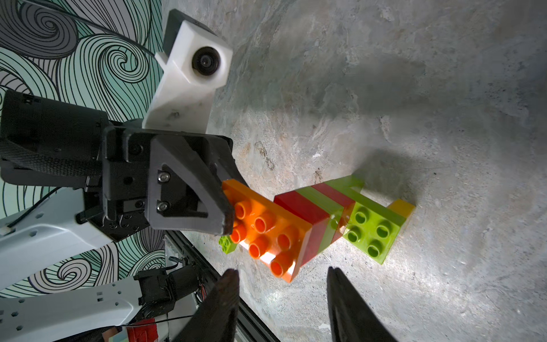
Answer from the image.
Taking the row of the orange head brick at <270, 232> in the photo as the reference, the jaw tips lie below it.
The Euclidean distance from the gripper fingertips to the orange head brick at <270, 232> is 0.02 metres.
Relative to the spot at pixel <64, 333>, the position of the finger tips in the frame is higher.
